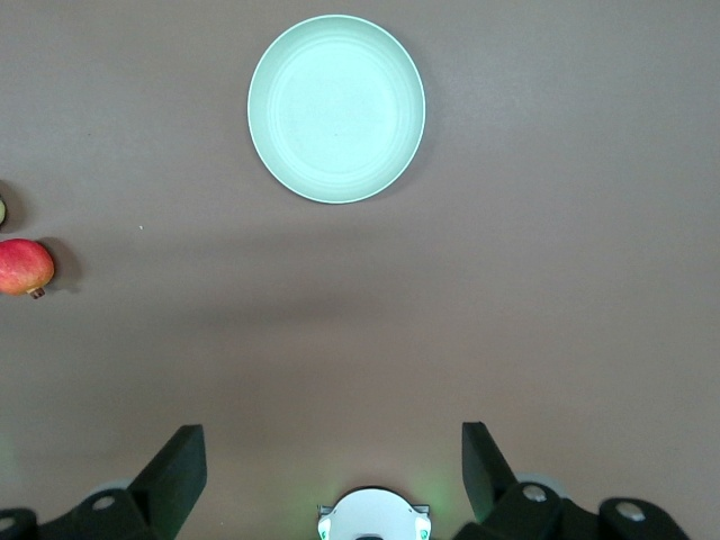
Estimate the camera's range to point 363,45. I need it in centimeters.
roughly 53.6 centimeters
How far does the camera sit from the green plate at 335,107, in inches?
roughly 22.0 inches
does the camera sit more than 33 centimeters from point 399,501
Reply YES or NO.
YES
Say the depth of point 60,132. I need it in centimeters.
roughly 59.7 centimeters
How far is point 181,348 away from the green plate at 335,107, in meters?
roughly 0.426 meters
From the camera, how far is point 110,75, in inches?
roughly 22.6 inches
